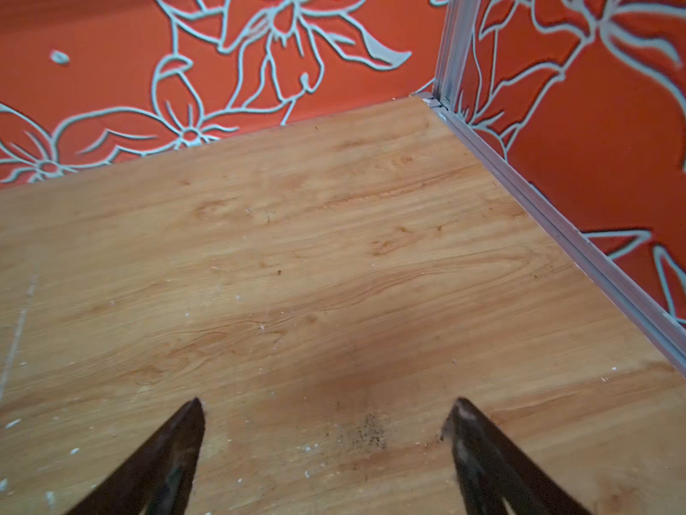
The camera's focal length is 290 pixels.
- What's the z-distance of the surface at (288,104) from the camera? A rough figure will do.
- Roughly 485mm.
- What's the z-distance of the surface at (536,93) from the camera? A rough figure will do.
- Roughly 385mm.
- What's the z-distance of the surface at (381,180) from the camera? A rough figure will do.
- Roughly 378mm.
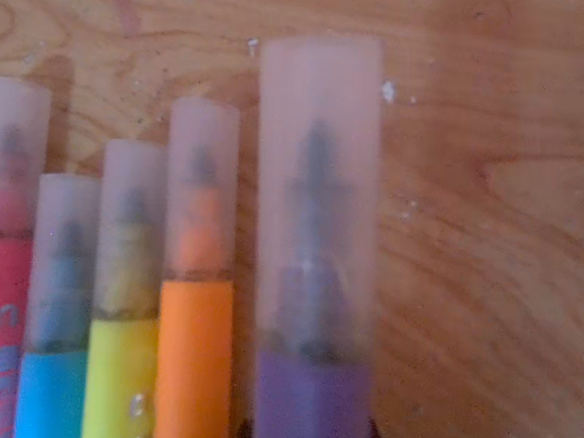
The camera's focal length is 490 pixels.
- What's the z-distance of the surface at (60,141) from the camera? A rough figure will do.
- Roughly 125mm.
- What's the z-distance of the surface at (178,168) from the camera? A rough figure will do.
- Roughly 106mm.
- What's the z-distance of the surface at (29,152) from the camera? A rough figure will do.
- Roughly 119mm.
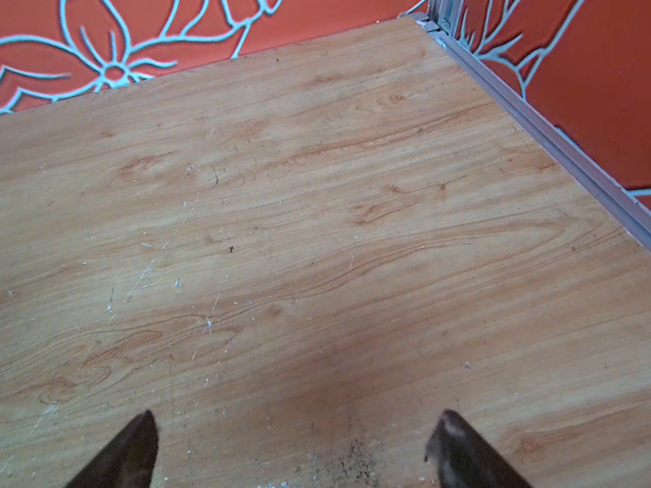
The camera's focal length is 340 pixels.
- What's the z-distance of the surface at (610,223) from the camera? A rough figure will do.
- Roughly 273mm.
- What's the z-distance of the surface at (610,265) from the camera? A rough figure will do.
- Roughly 254mm.
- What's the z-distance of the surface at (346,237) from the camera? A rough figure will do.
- Roughly 273mm.
